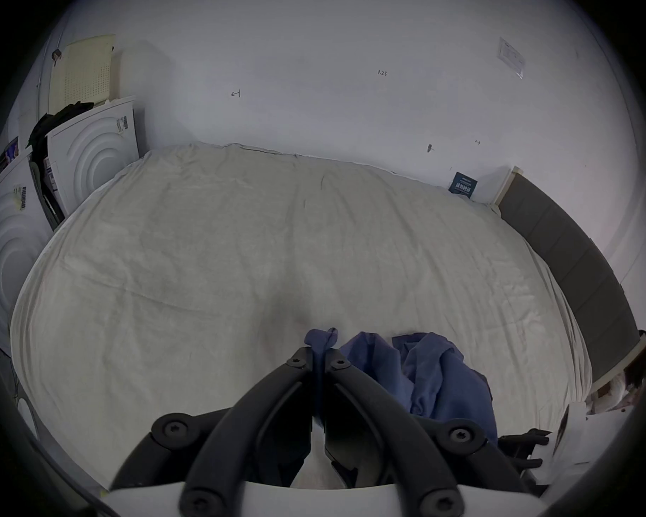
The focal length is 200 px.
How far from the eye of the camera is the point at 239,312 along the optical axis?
0.848 ft

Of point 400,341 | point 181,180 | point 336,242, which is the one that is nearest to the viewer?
point 400,341

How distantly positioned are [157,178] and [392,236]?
0.740 meters

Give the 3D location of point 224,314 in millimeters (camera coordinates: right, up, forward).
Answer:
(-136, -77, 251)

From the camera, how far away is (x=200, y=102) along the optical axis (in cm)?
67.7

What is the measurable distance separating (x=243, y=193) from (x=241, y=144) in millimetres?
547

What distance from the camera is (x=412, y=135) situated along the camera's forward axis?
0.805 m

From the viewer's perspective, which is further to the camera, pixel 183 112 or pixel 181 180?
pixel 183 112

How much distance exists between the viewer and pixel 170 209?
1.243 feet

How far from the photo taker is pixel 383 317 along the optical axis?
0.975 ft

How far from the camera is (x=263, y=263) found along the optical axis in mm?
327

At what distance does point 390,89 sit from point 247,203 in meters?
0.819

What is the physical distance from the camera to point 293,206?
470 millimetres

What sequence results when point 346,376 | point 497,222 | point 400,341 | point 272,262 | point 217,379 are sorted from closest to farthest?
point 346,376 → point 217,379 → point 400,341 → point 272,262 → point 497,222

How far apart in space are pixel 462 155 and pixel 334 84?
75.5cm

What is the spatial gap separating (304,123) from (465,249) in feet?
2.744

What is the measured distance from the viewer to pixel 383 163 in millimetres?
918

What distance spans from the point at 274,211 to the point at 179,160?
1.809 feet

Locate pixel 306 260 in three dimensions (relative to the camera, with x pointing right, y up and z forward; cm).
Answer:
(-2.9, -0.3, 35.1)

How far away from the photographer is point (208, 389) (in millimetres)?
179

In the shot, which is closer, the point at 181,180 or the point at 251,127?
the point at 181,180

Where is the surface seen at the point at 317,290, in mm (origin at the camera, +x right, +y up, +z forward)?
(-8, -49, 311)

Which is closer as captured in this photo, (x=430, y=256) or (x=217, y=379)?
(x=217, y=379)
